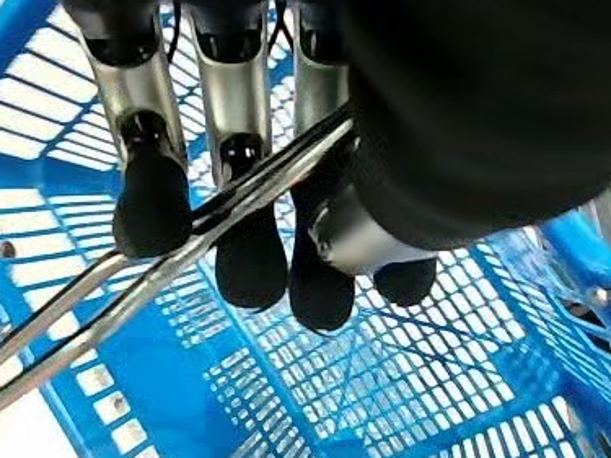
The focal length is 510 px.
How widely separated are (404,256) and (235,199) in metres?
0.042

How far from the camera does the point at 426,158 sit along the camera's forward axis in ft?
0.243

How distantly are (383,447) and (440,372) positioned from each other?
83mm

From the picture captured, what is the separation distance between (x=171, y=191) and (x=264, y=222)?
0.96 inches

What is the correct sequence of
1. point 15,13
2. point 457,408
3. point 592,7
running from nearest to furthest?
point 592,7
point 15,13
point 457,408

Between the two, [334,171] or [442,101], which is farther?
[334,171]

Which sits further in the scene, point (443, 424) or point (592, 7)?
point (443, 424)

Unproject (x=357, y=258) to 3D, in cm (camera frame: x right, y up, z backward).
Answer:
(1.1, -0.6, -10.8)

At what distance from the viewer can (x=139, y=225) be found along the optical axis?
11.2cm

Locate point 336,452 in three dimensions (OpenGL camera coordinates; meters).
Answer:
(0.028, -0.200, -0.443)

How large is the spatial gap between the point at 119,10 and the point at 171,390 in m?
0.295

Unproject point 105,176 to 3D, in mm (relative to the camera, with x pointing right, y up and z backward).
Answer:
(-164, 43, -410)

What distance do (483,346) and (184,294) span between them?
252 mm

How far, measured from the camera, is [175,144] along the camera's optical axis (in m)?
0.129

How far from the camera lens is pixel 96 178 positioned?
401 millimetres

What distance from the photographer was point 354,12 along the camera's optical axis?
6.8 cm

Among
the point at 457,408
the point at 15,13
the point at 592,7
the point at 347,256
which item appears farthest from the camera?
the point at 457,408

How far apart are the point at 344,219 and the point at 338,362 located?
1.239 ft

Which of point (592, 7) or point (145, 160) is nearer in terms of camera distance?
point (592, 7)

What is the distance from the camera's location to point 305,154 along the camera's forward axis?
123 mm

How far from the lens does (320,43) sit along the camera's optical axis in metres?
0.118

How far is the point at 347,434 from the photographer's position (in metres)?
0.448

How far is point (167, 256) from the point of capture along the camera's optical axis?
12.2 centimetres
